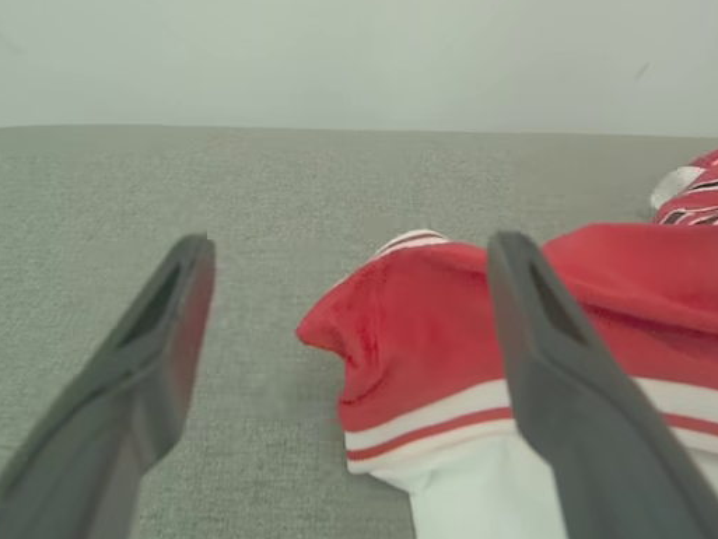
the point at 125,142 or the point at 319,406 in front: the point at 319,406
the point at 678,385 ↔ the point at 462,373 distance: 6.3 centimetres
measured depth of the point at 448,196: 36.5 centimetres
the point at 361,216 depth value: 34.7 centimetres
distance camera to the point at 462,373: 21.7 centimetres
